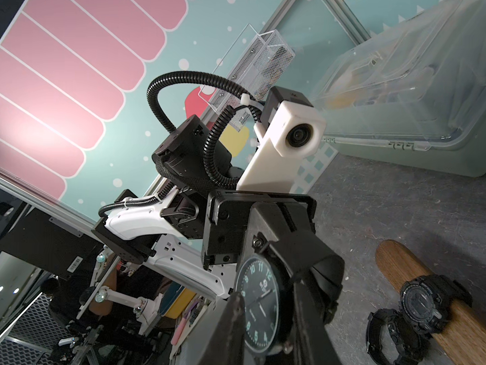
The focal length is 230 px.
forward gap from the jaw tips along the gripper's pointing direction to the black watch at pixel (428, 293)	4.6 inches
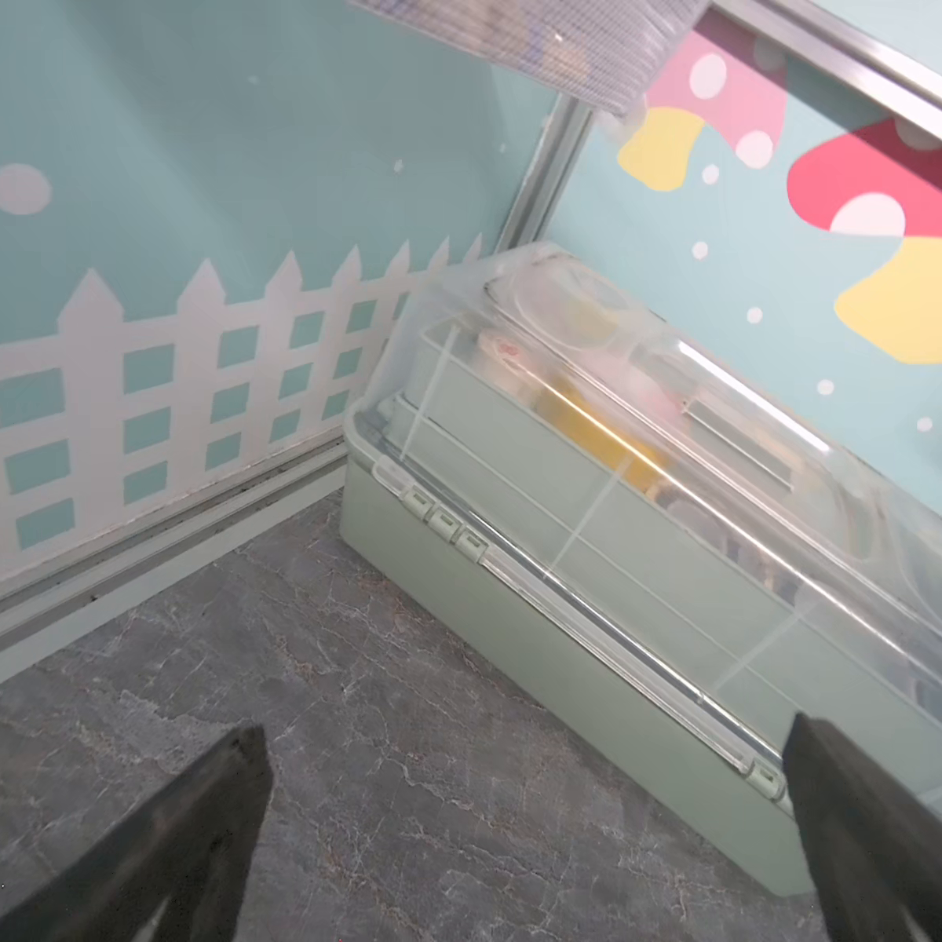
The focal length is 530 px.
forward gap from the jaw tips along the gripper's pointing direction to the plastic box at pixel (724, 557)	5.8 inches
